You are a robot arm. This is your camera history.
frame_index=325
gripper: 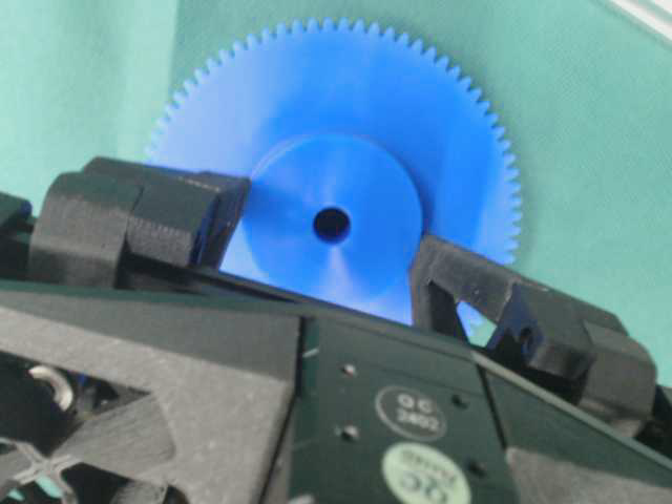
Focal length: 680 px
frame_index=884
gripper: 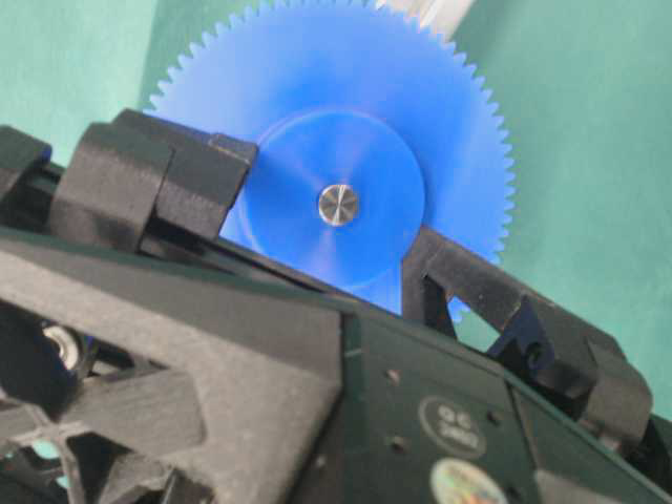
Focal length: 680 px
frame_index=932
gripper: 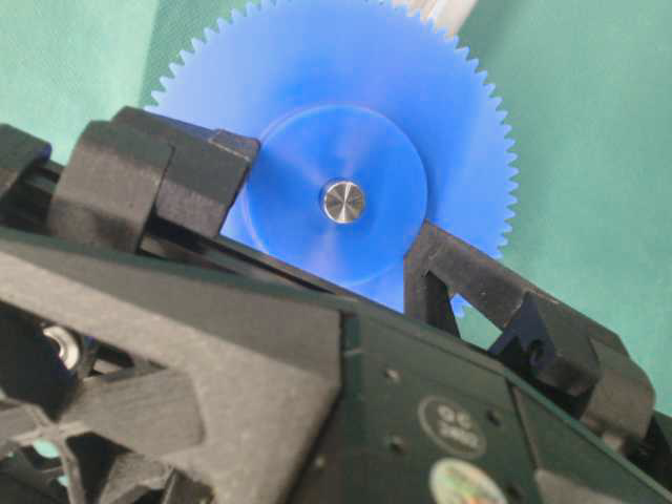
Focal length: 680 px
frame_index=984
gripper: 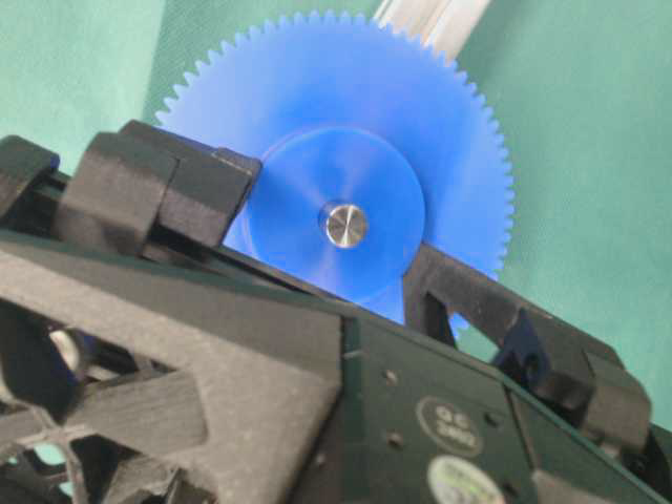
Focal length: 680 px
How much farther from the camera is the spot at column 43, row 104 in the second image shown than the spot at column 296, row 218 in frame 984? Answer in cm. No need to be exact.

9

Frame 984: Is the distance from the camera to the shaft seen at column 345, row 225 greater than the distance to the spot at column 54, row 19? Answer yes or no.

No.

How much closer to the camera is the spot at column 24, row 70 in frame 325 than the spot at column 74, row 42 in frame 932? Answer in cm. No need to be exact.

4

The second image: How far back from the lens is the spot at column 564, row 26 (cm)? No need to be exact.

24

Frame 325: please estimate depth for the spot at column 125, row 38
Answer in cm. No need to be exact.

20

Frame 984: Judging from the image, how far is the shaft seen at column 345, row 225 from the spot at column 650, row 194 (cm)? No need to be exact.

14

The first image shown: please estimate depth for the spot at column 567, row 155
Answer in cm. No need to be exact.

19

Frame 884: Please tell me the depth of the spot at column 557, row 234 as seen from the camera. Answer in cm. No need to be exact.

25

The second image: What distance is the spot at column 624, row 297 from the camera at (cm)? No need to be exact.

26

